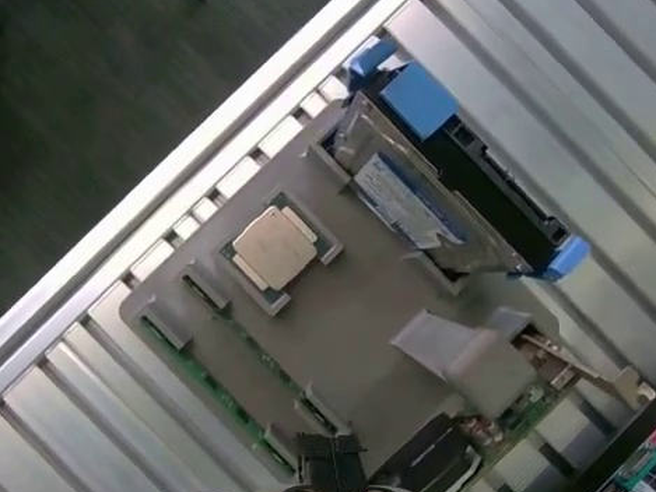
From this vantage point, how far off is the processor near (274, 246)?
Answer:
34.8 cm
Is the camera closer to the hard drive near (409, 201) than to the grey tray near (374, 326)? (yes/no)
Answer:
yes
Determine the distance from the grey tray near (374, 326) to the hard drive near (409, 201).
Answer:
11.4 cm
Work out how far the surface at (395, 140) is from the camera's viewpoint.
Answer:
23.0 cm
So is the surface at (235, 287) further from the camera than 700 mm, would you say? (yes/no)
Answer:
no
